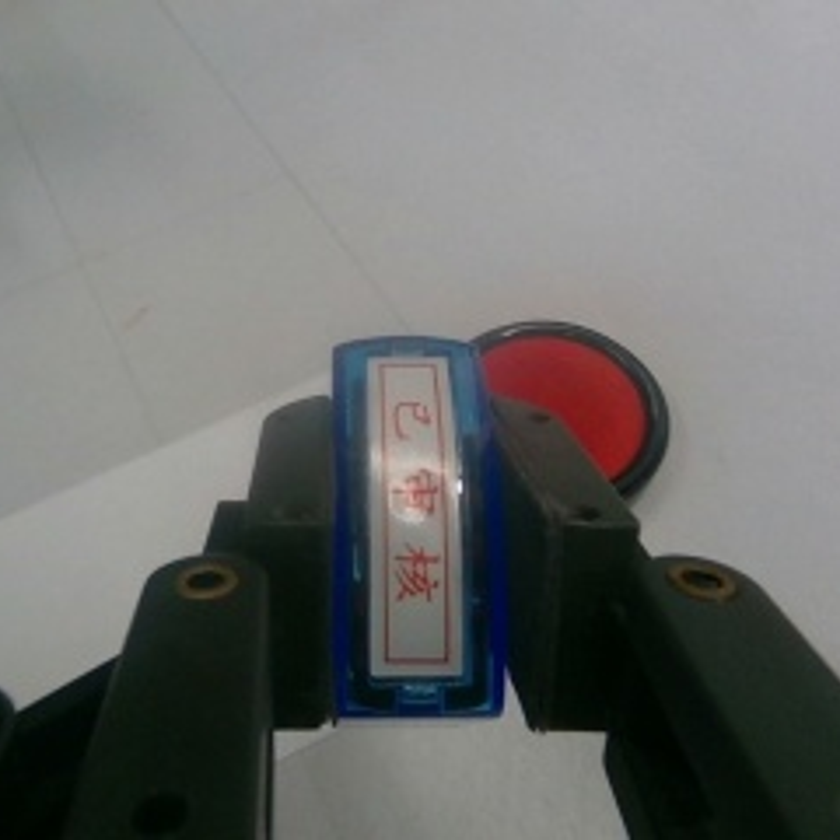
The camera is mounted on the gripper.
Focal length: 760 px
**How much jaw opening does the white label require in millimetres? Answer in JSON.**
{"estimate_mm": 10}

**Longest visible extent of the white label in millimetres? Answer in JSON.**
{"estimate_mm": 40}

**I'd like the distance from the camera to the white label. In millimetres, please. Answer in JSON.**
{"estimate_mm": 97}

